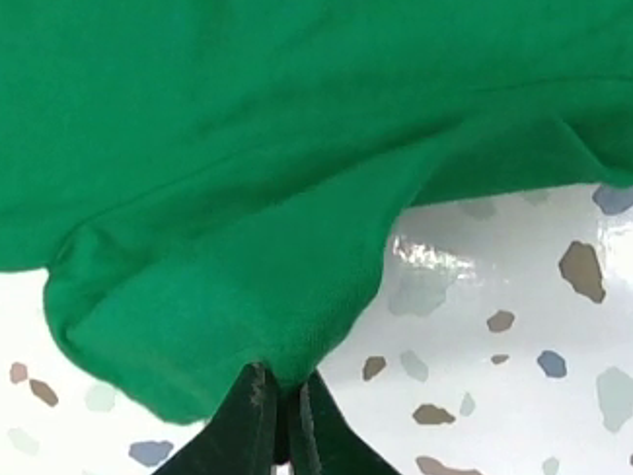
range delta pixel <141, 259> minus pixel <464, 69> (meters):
0.04
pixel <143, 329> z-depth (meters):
0.22
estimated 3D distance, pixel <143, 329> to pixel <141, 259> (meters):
0.04
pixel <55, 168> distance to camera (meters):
0.26
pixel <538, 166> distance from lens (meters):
0.22
